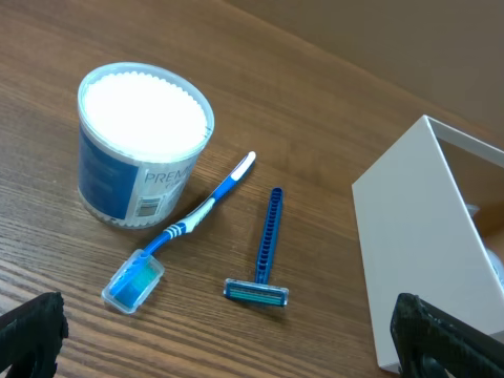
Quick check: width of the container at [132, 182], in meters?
Maybe 0.071 meters.
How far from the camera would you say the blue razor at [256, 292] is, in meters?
0.233 meters.
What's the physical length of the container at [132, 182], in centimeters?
Probably 10.9 centimeters.
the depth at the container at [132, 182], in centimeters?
Its depth is about 19.8 centimeters.
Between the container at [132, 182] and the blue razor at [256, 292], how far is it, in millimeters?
Close to 111 millimeters.
